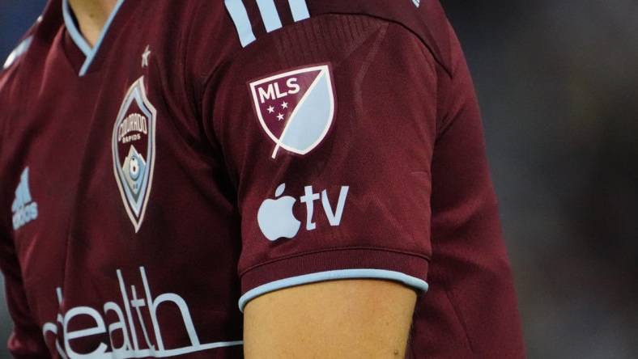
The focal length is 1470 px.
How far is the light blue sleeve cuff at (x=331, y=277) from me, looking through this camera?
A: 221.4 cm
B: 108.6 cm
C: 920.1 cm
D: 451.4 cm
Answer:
B
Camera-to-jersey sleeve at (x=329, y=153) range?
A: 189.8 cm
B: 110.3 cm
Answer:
B
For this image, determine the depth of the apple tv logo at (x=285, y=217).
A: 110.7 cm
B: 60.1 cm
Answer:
A
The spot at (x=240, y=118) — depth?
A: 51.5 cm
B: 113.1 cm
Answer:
B
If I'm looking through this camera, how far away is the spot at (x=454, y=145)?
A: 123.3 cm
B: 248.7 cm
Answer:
A
